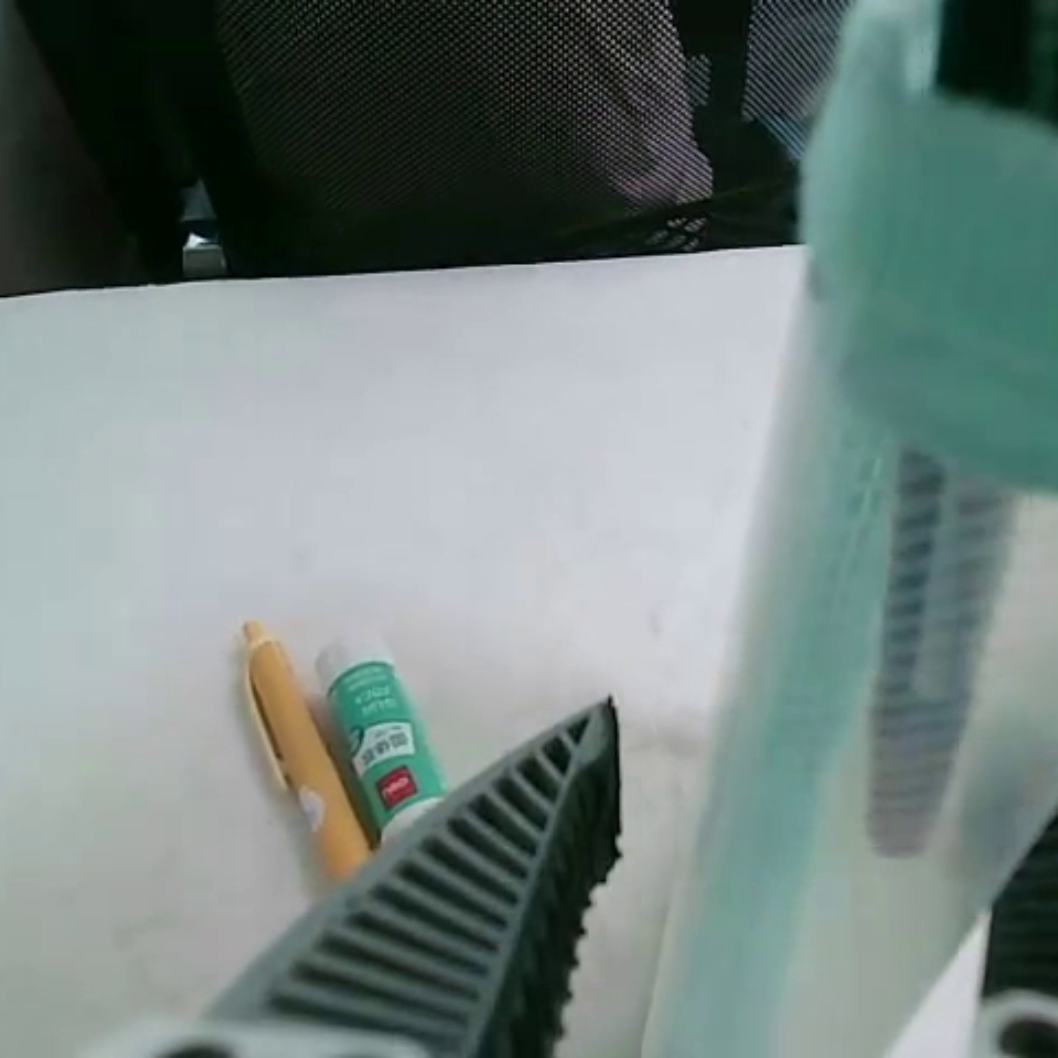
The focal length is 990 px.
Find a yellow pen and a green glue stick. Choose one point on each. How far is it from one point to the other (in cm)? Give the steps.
Yellow pen: at (298, 748), depth: about 26.8 cm
Green glue stick: at (382, 743), depth: about 26.0 cm
Offset in the image plane: about 2.5 cm
Depth offset = 26.8 - 26.0 = 0.8 cm
Distance = sqrt(offset in the image plane^2 + depth offset^2) = sqrt(2.5^2 + 0.8^2) = 2.6 cm
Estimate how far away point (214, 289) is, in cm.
45.8
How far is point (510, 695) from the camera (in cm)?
28.9
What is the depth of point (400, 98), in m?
0.59
